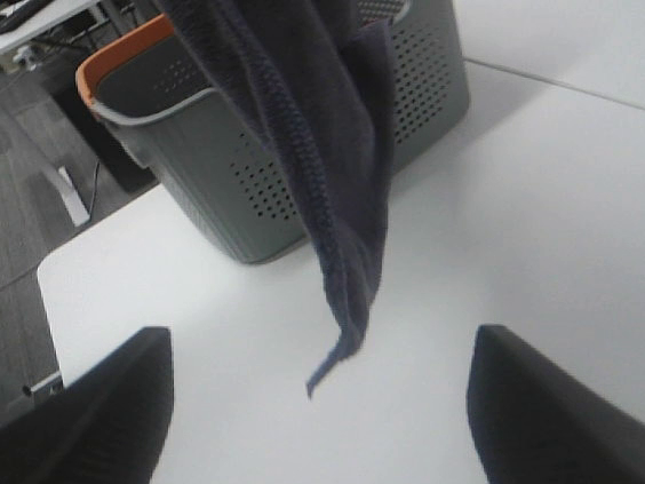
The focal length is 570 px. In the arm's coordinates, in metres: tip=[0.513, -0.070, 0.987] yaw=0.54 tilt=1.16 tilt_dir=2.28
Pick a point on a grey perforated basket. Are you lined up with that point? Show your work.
Grey perforated basket: at (174, 124)
Going straight down, the gripper lands: below the picture
Gap right in the picture: about -0.158 m
Gap up in the picture: about 0.302 m
Picture right, in the arm's axes = (cos(yaw), sin(yaw)) = (cos(0.54), sin(0.54)) = (0.858, 0.514)
Picture up, in the arm's axes = (-sin(yaw), cos(yaw)) = (-0.514, 0.858)
Move = gap right * picture right + gap up * picture up = -0.158 * (0.858, 0.514) + 0.302 * (-0.514, 0.858) = (-0.291, 0.178) m
Goal = tip + move = (0.513, -0.070) + (-0.291, 0.178) = (0.222, 0.108) m
Distance to move = sqrt((-0.291)^2 + 0.178^2) = 0.341 m
Lined up (within 0.02 m)? 0.341 >= 0.02, so no
